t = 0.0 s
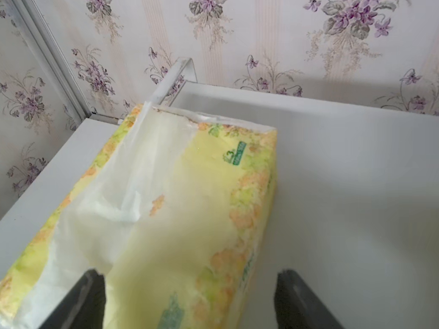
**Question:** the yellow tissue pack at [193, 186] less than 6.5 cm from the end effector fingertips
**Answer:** yep

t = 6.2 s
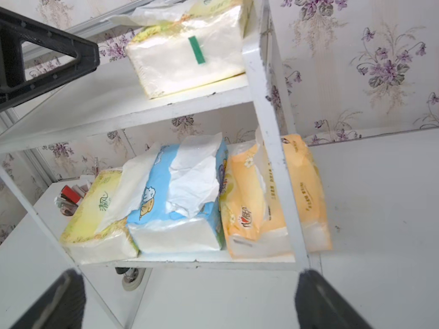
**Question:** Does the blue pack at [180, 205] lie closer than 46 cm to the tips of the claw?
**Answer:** yep

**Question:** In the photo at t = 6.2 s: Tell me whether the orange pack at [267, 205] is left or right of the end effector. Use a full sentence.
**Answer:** The side of the gripper that the orange pack at [267, 205] is on is the right.

